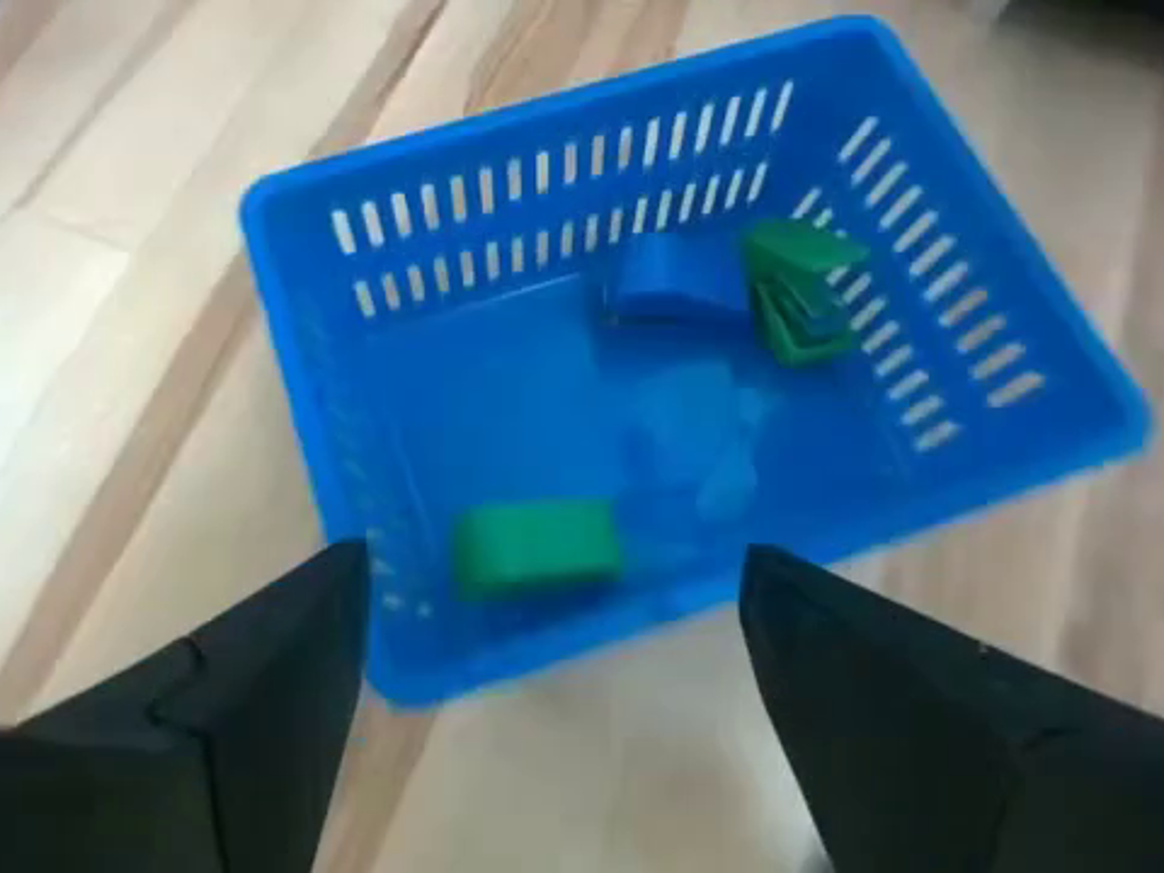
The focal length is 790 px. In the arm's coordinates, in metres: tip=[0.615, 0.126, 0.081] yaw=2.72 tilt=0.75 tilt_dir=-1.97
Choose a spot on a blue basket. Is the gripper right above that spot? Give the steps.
Blue basket: pixel (680, 415)
Going straight down, the gripper lands at: (551, 613)
Gap right in the picture ≈ 0.038 m
Gap up in the picture ≈ 0.061 m
Picture right, in the arm's axes = (cos(yaw), sin(yaw)) = (cos(2.72), sin(2.72)) = (-0.912, 0.409)
Picture up, in the arm's axes = (-sin(yaw), cos(yaw)) = (-0.409, -0.912)
Move = gap right · picture right + gap up · picture up = 0.038 · (-0.912, 0.409) + 0.061 · (-0.409, -0.912) = (-0.060, -0.040) m
Target = tip + move = (0.615, 0.126) + (-0.060, -0.040) = (0.555, 0.086) m
Distance to move = √((-0.060)² + (-0.040)²) = 0.072 m
Lined up (within 0.02 m)? 0.072 ≥ 0.02, so no
